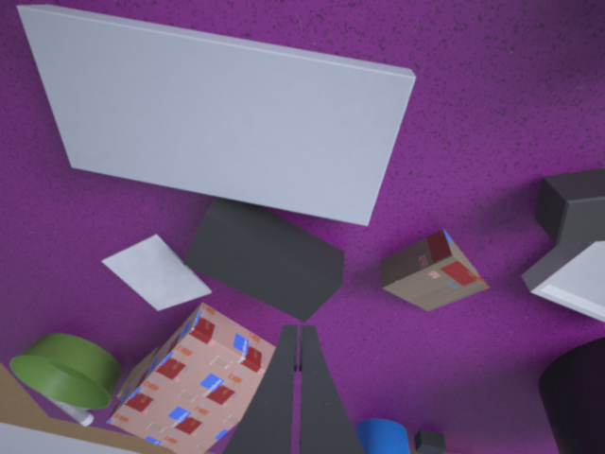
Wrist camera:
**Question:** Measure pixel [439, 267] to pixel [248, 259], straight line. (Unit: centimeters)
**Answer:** About 13 cm.

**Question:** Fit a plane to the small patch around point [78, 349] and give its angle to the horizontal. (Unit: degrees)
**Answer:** About 77°.

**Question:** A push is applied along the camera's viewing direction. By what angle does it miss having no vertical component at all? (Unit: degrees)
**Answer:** About 53°.

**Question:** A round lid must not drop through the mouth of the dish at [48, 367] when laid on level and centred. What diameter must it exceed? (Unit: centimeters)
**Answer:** About 13 cm.

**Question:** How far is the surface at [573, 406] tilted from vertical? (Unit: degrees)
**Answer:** About 5°.

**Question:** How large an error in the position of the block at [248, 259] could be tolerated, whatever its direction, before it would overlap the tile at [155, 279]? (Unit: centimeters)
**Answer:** About 4 cm.

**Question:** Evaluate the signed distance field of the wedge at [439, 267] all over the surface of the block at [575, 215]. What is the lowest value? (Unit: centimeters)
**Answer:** About 5 cm.

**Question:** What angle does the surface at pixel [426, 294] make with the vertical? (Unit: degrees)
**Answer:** About 68°.

